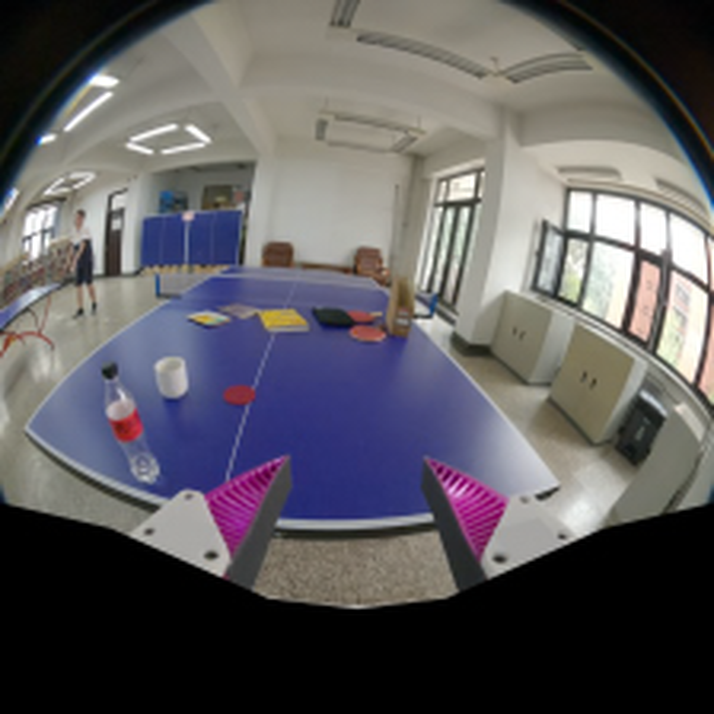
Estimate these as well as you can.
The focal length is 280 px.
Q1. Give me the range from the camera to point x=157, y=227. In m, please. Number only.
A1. 5.31

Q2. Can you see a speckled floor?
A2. yes

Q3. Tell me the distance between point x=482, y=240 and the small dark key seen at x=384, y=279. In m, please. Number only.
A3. not found

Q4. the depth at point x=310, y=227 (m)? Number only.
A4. 6.24

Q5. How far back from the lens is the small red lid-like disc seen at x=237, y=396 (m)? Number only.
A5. 0.69

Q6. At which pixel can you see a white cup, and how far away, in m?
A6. x=173, y=374, 0.59 m

